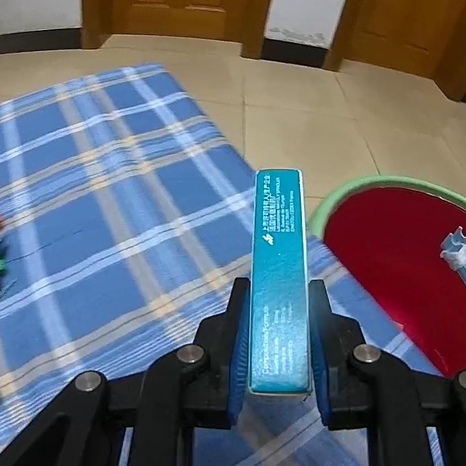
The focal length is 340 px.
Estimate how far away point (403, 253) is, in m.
0.428
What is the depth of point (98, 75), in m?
0.340
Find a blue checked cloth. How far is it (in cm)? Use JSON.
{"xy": [122, 198], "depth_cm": 23.2}
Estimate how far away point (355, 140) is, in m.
1.379
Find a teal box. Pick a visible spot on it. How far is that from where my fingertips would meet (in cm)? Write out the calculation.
Where the fingertips would meet: at (282, 291), depth ~ 13.1 cm
Teal box: at (279, 283), depth ~ 10.8 cm
Ahead = object depth - fingertip depth = 10.8 - 13.1 = -2.3 cm
Right of the fingertips ~ -0.1 cm
Down from the fingertips ~ -0.8 cm
Straight-line distance = sqrt(ahead**2 + right**2 + down**2) = sqrt((-2.3)**2 + (-0.1)**2 + (-0.8)**2) = 2.4 cm
